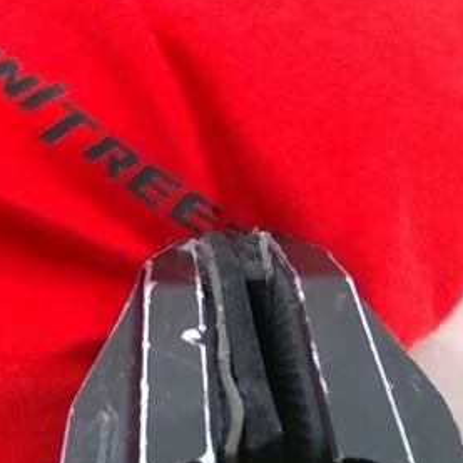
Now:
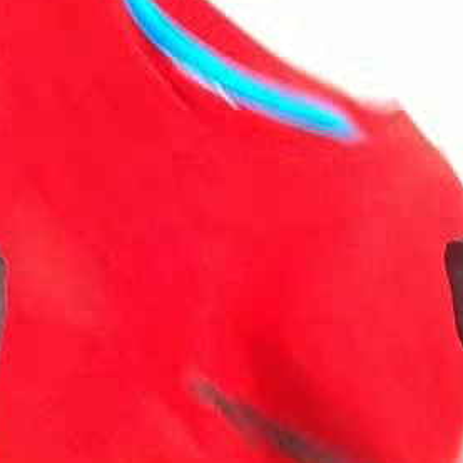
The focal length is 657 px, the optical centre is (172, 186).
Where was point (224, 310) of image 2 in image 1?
out of view
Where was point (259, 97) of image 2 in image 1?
out of view
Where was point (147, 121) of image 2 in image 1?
out of view
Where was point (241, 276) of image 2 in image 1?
out of view
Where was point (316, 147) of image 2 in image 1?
out of view
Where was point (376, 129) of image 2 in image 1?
out of view
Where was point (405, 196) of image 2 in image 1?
out of view
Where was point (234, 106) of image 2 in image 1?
out of view
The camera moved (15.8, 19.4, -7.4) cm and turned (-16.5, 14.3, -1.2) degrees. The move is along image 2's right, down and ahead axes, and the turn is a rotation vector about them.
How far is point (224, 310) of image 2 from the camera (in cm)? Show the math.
In image 1: out of view, so can't triangulate
Depth by eye ≈ 16.9 cm
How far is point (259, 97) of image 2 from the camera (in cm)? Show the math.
In image 1: out of view, so can't triangulate
Depth by eye ≈ 19.6 cm
